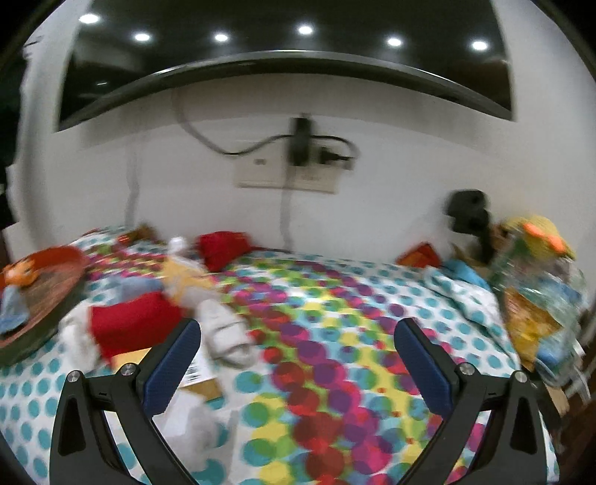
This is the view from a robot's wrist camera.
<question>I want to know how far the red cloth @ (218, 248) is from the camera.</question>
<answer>Approx. 32.6 cm.</answer>
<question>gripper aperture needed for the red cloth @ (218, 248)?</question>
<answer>Approx. 5.0 cm.</answer>
